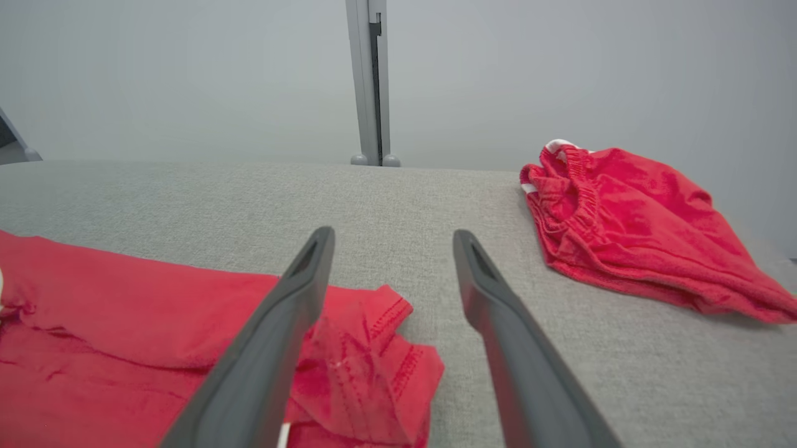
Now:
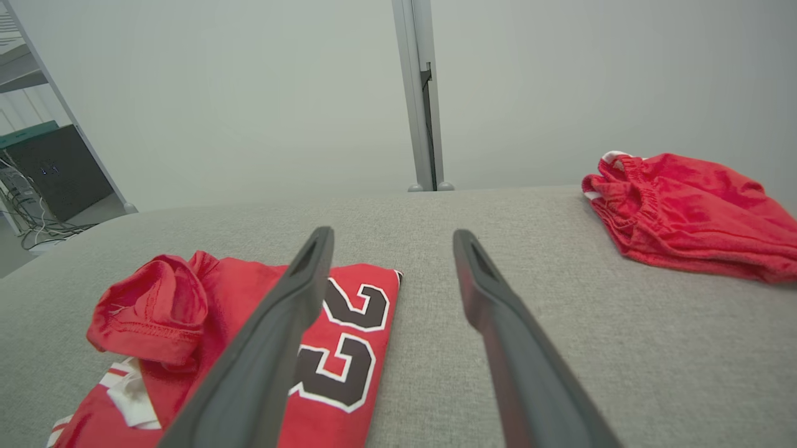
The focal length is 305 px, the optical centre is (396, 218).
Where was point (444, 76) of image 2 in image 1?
[394, 33]
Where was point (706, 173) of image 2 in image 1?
[653, 175]
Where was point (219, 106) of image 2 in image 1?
[129, 38]
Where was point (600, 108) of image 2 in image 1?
[558, 90]
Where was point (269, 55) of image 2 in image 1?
out of view
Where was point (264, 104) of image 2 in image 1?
[184, 41]
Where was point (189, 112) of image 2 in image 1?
[93, 44]
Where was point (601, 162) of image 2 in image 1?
[544, 150]
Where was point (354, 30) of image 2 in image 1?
out of view
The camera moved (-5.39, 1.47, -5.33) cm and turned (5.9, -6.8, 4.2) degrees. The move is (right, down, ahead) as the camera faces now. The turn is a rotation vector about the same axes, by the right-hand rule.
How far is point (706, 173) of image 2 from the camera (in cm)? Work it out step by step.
Same point in image 1: (653, 175)
Lens distortion: too large to triangulate
Depth ≈ 29.3 cm
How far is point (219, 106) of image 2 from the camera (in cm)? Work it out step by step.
Same point in image 1: (129, 38)
Lens distortion: too large to triangulate
Depth ≈ 73.4 cm
